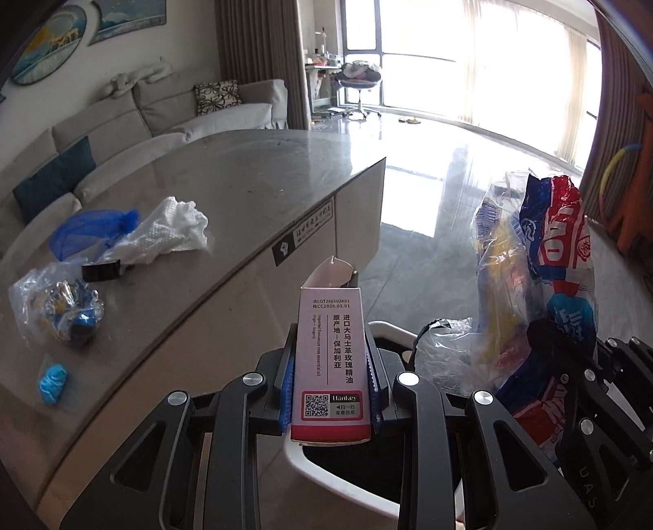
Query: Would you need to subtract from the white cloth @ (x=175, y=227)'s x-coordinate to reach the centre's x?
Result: No
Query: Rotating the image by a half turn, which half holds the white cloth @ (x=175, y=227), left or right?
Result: Right
